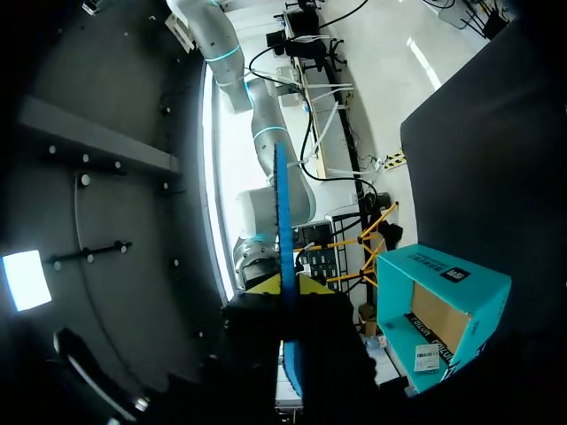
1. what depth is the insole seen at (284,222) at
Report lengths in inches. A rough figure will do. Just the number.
4
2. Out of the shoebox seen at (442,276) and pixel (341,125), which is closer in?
shoebox seen at (442,276)
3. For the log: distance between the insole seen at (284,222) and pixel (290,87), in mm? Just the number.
3126
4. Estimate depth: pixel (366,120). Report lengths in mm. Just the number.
2290
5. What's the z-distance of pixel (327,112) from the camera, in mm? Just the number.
3045
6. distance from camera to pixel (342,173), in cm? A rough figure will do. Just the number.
301
